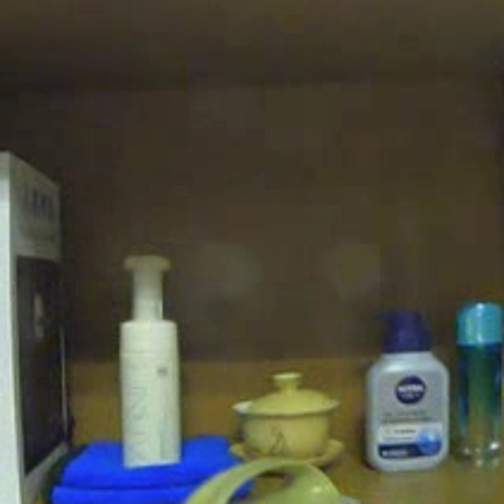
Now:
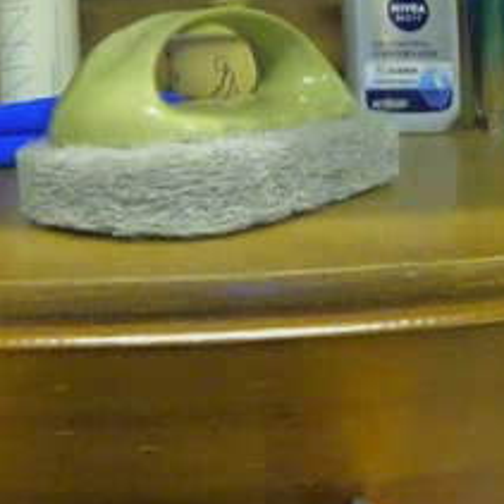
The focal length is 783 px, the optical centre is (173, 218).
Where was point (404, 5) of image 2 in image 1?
[408, 387]
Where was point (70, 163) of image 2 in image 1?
out of view
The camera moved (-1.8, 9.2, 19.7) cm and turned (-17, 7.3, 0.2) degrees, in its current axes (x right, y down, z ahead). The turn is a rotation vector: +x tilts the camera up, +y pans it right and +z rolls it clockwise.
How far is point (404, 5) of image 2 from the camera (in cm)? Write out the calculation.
In image 1: (408, 387)
Lens distortion: too large to triangulate
Estimated depth ~ 37.8 cm
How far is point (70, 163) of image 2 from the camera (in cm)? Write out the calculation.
In image 1: out of view, so can't triangulate
Estimated depth ~ 18.4 cm
